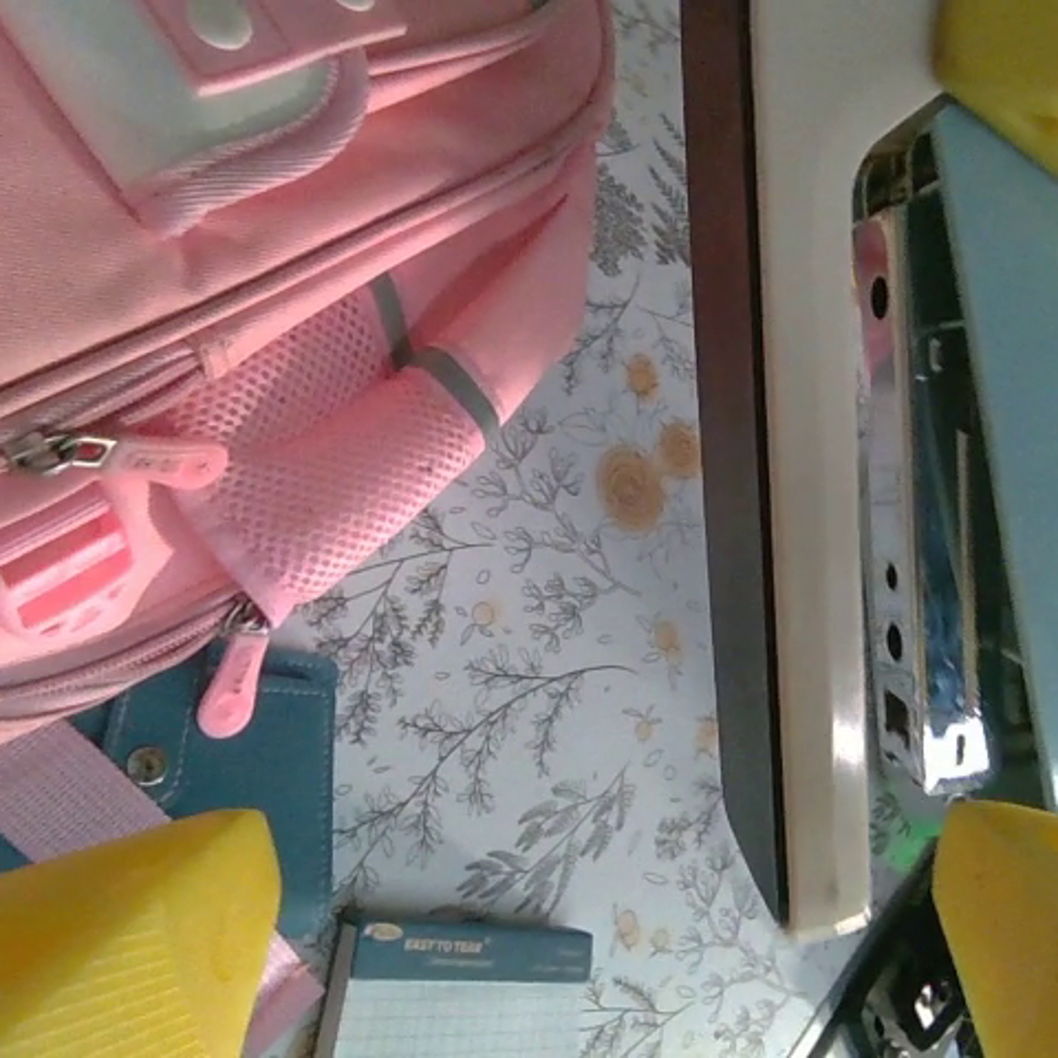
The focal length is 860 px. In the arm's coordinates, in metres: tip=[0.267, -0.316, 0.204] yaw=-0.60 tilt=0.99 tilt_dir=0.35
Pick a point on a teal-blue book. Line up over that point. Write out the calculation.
Teal-blue book: at (267, 761)
Going straight down, the gripper lands at: (141, 818)
Offset right in the image ≈ 0.028 m
Offset up in the image ≈ 0.014 m
Image right, in the arm's axes = (cos(yaw), sin(yaw)) = (cos(-0.60), sin(-0.60)) = (0.825, -0.565)
Image up, in the arm's axes = (-sin(yaw), cos(yaw)) = (0.565, 0.825)
Move = offset right × image right + offset up × image up = 0.028 × (0.825, -0.565) + 0.014 × (0.565, 0.825) = (0.031, -0.004) m
New position = tip + move = (0.267, -0.316) + (0.031, -0.004) = (0.298, -0.320) m
Length of the move = √(0.031² + (-0.004)²) = 0.031 m
Lined up to begin with (within 0.02 m)? 0.031 ≥ 0.02, so no
